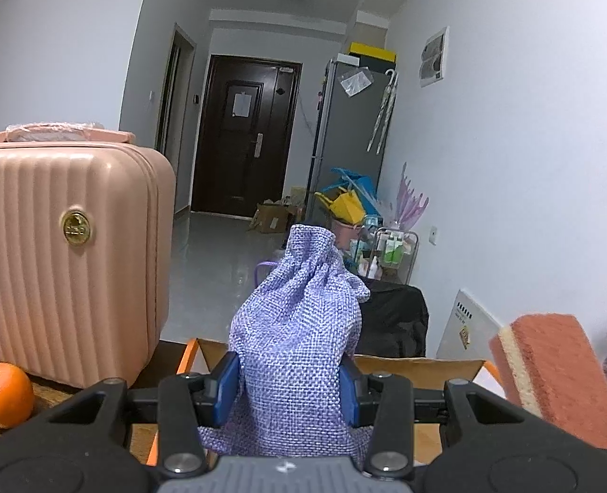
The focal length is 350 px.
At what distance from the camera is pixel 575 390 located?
136 millimetres

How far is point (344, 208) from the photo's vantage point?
248.0 cm

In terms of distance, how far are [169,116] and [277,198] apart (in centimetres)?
180.9

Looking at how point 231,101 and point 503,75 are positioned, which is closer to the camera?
point 503,75

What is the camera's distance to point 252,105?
4270 mm

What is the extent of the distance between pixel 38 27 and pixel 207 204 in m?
3.172

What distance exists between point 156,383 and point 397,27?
3300 millimetres

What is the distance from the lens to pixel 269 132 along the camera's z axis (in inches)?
172.89

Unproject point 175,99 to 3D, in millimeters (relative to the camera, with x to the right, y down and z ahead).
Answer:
(-1362, -1627, 3443)

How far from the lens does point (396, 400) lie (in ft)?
0.285

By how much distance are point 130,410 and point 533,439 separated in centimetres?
10.6

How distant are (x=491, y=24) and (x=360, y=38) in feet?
7.329

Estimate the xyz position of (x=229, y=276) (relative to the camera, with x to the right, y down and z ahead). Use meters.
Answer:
(-0.577, 0.234, 2.708)

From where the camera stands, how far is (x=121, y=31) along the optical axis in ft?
6.359

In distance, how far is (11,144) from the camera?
0.798 feet

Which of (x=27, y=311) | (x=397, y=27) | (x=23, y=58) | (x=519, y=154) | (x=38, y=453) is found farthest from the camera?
(x=397, y=27)

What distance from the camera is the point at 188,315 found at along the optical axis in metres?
2.025

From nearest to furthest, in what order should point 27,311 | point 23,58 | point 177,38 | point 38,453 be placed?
point 38,453 < point 27,311 < point 23,58 < point 177,38

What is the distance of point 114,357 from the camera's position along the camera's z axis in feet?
0.866

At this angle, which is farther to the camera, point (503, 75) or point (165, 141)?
point (165, 141)

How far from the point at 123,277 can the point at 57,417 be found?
20.7 centimetres

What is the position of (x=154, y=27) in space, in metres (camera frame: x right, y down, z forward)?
(-1.153, -1.776, 2.241)
